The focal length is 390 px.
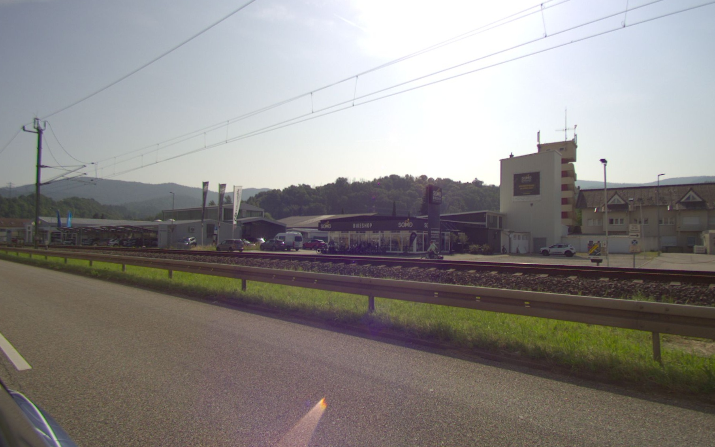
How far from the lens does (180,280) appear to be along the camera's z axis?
12.0m

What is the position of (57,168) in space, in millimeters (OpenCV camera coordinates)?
(-28706, -5100, 37863)

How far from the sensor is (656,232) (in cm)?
6781

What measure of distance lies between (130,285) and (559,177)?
60.7 m

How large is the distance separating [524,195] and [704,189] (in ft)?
113

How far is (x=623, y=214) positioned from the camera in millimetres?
69481

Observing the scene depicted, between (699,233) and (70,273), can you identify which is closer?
(70,273)

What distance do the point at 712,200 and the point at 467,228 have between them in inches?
1781

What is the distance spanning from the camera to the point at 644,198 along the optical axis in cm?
6987

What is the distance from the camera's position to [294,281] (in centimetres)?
789

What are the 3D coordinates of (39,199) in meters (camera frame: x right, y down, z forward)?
(-29.02, -2.13, 36.07)

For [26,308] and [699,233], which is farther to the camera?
[699,233]

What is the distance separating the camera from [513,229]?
197 feet

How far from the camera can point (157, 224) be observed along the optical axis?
247 feet

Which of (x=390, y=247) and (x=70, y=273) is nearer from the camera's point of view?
(x=70, y=273)

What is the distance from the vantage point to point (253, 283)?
10.6 m

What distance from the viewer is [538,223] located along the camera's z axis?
57.9 meters

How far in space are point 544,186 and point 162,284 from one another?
5728 centimetres

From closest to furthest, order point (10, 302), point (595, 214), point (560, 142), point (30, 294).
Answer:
point (10, 302) < point (30, 294) < point (595, 214) < point (560, 142)

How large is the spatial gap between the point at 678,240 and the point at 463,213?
39.5 m

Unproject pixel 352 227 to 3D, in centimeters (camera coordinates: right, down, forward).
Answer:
(-52, 42, 4622)

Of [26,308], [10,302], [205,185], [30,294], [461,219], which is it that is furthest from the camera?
[461,219]

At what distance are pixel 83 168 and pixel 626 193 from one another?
3325 inches
